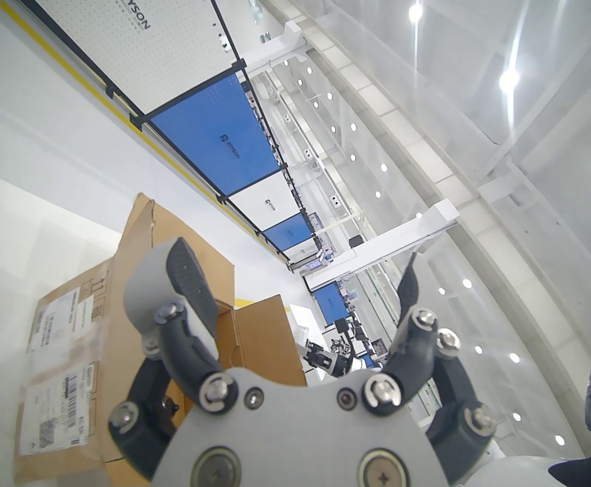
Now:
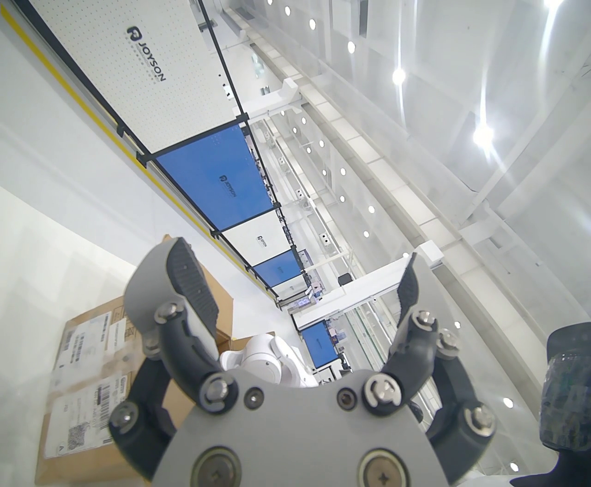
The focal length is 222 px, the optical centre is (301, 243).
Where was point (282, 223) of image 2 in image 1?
[291, 186]
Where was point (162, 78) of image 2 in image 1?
[146, 26]
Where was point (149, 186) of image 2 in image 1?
[147, 151]
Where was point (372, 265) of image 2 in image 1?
[384, 226]
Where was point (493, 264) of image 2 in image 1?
[511, 223]
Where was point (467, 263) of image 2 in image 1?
[484, 222]
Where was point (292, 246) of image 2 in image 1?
[301, 209]
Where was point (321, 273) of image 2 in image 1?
[331, 235]
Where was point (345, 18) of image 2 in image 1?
out of view
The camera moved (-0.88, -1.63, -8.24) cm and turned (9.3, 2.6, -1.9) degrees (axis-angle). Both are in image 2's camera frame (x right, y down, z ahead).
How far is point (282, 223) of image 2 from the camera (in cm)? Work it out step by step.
Match in image 1: (291, 186)
Lens distortion: small
Corrected for the turn = (291, 186) rotated by (-9.3, -2.6, 1.9) degrees = (283, 223)
Shift in x = 283 - 282 = 1 px, too small to triangulate
Depth by eye ≈ 375.2 cm
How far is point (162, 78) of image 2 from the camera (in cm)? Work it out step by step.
Match in image 1: (146, 26)
Lens distortion: too large to triangulate
Depth by eye ≈ 172.1 cm
